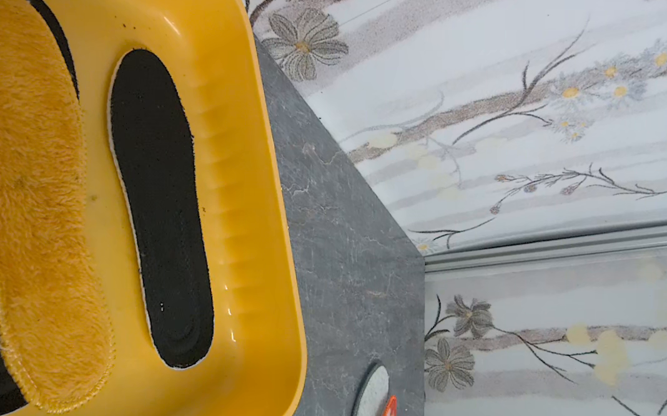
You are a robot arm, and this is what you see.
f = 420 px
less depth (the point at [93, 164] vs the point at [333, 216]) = The point at [93, 164].
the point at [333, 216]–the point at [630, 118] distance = 452 millimeters.
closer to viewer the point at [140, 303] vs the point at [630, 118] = The point at [140, 303].
